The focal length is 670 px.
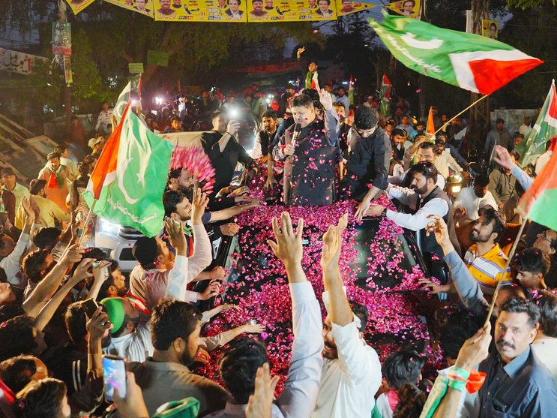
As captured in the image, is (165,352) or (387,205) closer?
(165,352)

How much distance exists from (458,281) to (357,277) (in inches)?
33.8

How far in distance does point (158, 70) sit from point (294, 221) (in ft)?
93.7

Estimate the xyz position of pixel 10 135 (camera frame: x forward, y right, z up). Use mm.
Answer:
(23179, -9079, 2503)

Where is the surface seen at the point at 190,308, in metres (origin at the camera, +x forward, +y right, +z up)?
(3.83, -0.49, -0.56)

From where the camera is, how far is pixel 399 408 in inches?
139

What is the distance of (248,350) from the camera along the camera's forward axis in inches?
129

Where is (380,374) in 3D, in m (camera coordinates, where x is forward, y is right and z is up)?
(3.63, 0.55, -0.90)

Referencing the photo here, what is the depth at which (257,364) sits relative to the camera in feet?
10.6

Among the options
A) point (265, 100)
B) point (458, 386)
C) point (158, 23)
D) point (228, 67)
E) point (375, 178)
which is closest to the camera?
point (458, 386)

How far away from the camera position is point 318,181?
5.75m

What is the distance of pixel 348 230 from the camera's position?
216 inches

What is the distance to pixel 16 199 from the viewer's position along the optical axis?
9661 millimetres

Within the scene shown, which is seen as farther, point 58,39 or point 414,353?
point 58,39

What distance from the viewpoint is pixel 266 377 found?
298cm

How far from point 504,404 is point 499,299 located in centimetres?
108

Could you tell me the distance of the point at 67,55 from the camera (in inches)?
722

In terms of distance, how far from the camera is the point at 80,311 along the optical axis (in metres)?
4.73

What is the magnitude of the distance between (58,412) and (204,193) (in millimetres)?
3567

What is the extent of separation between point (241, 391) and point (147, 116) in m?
19.9

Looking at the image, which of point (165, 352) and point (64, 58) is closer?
point (165, 352)

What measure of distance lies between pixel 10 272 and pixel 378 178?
368cm

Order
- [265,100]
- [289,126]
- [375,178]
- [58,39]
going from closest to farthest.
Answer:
[375,178], [289,126], [58,39], [265,100]
